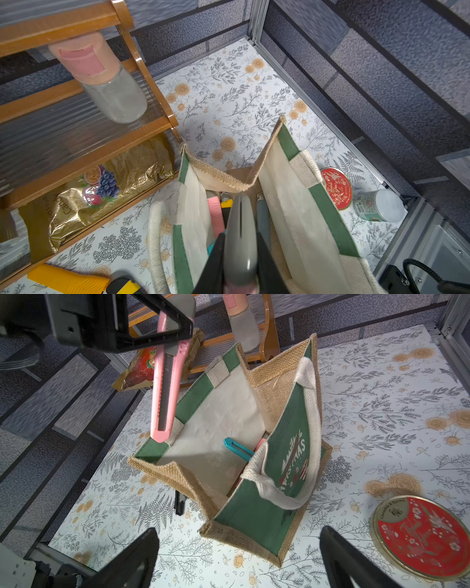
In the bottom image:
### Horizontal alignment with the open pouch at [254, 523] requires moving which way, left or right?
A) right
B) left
A

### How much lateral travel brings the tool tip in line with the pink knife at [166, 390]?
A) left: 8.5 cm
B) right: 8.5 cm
A

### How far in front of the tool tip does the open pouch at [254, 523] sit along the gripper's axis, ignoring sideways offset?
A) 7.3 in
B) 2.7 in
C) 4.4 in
B

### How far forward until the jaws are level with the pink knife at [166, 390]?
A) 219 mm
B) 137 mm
B

